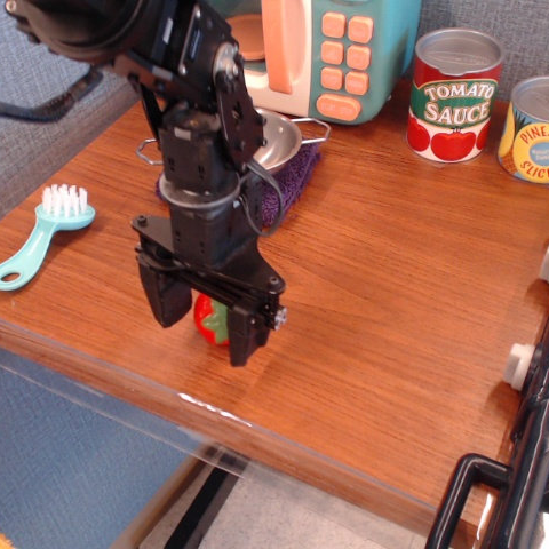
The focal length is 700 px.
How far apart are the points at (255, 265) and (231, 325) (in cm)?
3.5
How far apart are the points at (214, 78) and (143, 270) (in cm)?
14.2
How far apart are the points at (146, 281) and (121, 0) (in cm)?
20.5
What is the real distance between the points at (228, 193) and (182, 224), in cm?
3.4
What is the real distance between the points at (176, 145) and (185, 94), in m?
0.035
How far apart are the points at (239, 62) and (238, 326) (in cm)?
13.7
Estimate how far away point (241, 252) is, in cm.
37.4
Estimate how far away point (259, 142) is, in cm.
34.6
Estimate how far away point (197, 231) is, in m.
0.350
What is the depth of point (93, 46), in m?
0.223
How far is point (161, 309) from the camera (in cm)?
41.0
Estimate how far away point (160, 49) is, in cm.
26.5
